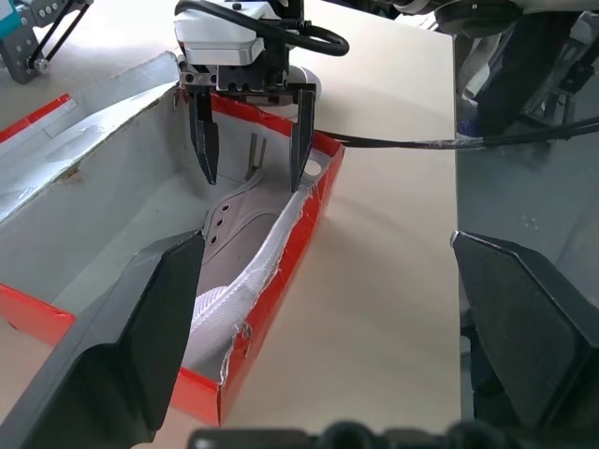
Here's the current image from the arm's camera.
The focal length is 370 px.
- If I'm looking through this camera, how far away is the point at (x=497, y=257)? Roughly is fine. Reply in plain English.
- Roughly 3 inches from the viewpoint.
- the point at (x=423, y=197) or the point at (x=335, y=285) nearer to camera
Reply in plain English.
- The point at (x=335, y=285) is closest.
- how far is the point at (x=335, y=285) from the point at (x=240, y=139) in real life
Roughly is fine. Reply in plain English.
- Roughly 6 inches.
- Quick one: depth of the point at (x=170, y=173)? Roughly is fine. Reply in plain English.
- Close to 13 inches.
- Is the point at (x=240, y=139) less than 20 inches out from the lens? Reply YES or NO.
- YES
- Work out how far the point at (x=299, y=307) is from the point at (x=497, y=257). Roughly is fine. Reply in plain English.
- The distance is about 8 inches.
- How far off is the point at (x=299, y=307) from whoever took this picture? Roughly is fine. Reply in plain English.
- Its depth is about 11 inches.
